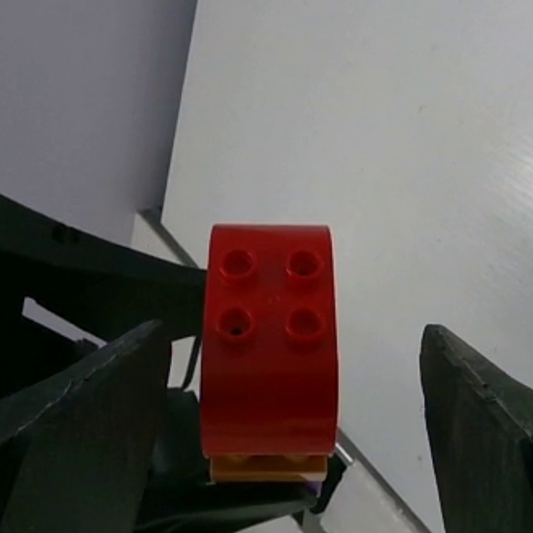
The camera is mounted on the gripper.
Under 3 cm from my fingertips to the red brick at (268, 332)? Answer: yes
